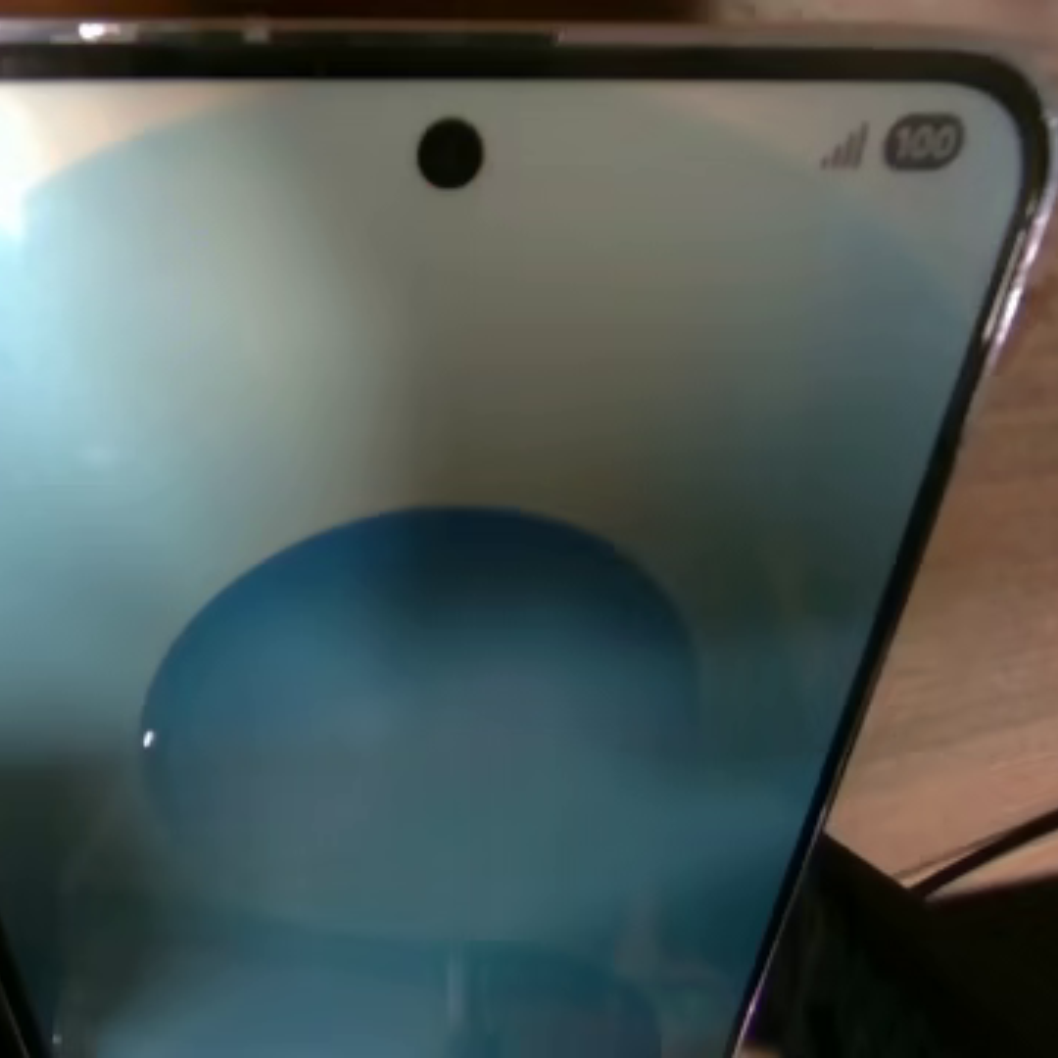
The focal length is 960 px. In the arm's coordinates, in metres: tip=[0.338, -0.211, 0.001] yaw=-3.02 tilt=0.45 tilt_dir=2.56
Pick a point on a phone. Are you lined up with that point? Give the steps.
Phone: pixel (377, 368)
Where the gripper would land: (417, 868)
Error right in the image ~ -0.002 m
Error up in the image ~ 0.058 m
Image right, in the arm's axes = (cos(yaw), sin(yaw)) = (cos(-3.02), sin(-3.02)) = (-0.993, -0.121)
Image up, in the arm's axes = (-sin(yaw), cos(yaw)) = (0.121, -0.993)
Move = error right * image right + error up * image up = -0.002 * (-0.993, -0.121) + 0.058 * (0.121, -0.993) = (0.009, -0.057) m
New position = tip + move = (0.338, -0.211) + (0.009, -0.057) = (0.347, -0.268) m
Length of the move = sqrt(0.009**2 + (-0.057)**2) = 0.058 m
Lined up (within 0.02 m)? 0.058 >= 0.02, so no
